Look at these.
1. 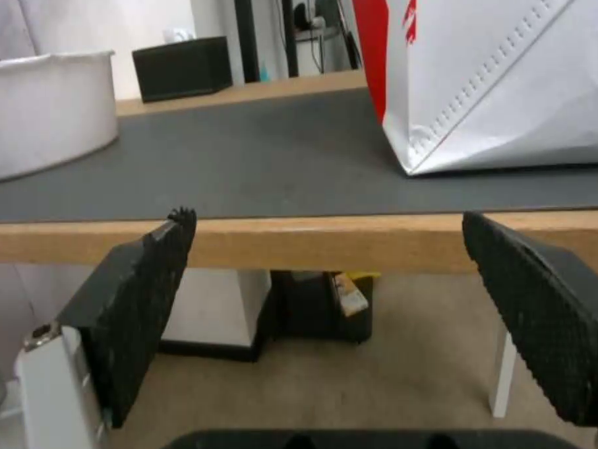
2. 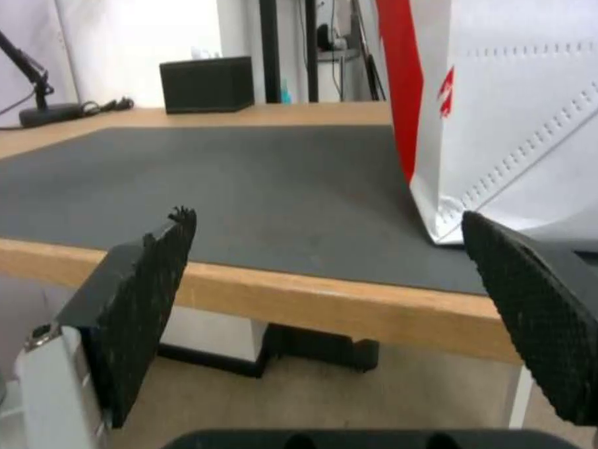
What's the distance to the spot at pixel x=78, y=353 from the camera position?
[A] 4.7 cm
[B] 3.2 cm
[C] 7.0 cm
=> [C]
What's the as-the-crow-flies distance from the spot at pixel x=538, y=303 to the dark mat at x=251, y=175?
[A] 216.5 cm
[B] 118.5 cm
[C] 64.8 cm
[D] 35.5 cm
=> [D]
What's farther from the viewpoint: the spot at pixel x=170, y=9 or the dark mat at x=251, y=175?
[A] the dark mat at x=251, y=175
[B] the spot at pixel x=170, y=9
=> [B]
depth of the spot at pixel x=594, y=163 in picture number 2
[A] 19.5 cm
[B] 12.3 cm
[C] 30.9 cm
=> [A]
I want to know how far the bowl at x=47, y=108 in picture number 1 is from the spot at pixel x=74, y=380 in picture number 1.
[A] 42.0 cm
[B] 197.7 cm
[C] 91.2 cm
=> [A]
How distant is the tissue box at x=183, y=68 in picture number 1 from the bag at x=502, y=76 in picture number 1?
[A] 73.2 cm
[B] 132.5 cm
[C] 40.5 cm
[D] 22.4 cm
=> [A]
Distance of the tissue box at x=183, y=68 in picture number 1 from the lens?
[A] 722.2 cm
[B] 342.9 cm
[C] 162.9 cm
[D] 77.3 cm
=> [D]
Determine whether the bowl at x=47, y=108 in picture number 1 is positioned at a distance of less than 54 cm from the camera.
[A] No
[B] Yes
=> [B]
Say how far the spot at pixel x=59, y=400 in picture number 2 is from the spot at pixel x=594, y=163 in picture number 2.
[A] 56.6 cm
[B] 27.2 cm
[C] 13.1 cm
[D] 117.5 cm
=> [B]
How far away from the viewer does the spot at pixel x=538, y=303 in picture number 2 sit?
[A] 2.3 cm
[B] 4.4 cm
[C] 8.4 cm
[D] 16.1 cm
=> [C]
